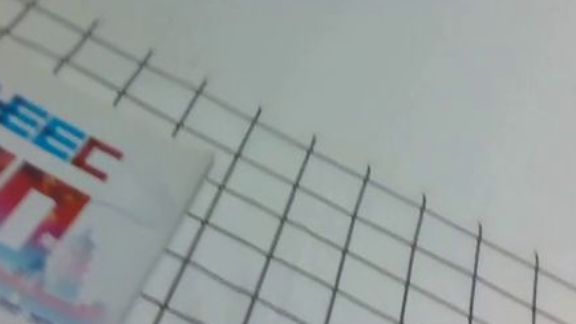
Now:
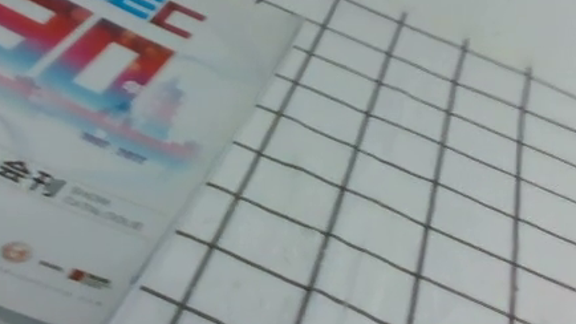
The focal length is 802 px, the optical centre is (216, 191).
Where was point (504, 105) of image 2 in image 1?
[398, 242]
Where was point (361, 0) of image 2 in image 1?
[275, 125]
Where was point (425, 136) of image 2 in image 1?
[320, 280]
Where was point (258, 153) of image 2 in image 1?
[162, 306]
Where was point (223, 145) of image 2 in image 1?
[128, 303]
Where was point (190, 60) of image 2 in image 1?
[104, 206]
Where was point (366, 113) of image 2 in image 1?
[268, 255]
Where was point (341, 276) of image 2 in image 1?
out of view
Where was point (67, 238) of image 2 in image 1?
out of view
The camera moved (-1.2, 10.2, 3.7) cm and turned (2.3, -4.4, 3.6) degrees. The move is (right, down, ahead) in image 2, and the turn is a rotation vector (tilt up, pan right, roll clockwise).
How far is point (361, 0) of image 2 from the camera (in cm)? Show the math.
In image 1: (275, 125)
Lens distortion: small
Corrected for the turn = (275, 125) rotated by (-2.3, 4.4, -3.6) degrees = (334, 151)
Parallax in y = 151 - 0 = 151 px
Pixels from centre = 151 - 191 = -40 px
Depth = (focal length · move down - pixels from centre · move ahead) / parallax = (802 · 10.2 - (-40) · 3.7) / 151 = (8180.4 - (-148)) / 151 = 8328.4 / 151 = 55.2 cm
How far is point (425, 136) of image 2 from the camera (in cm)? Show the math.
In image 1: (320, 280)
Lens distortion: small
Corrected for the turn = (320, 280) rotated by (-2.3, 4.4, -3.6) degrees = (391, 305)
Parallax in y = 305 - 136 = 169 px
Pixels from centre = 305 - 191 = 114 px
Depth = (focal length · move down - pixels from centre · move ahead) / parallax = (802 · 10.2 - 114 · 3.7) / 169 = (8180.4 - 421.8) / 169 = 7758.6 / 169 = 45.9 cm
